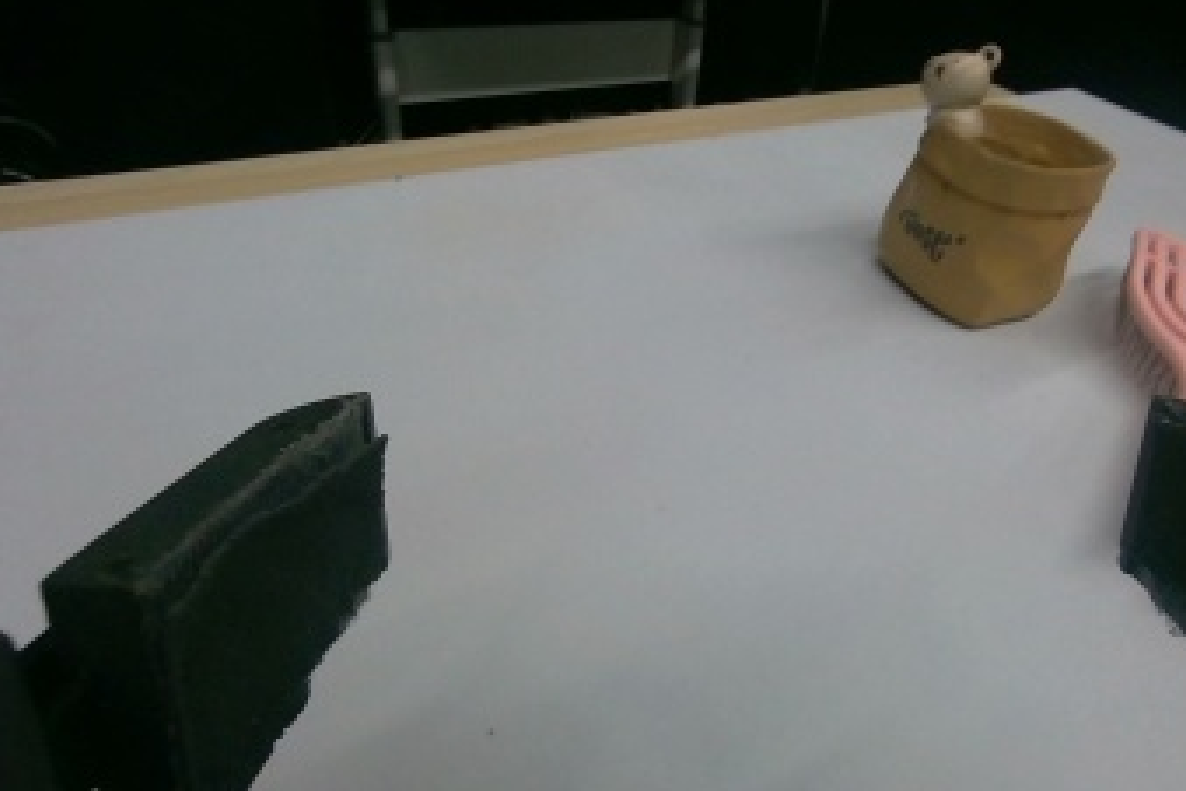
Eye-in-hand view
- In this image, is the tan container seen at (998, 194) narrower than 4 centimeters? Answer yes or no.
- No.
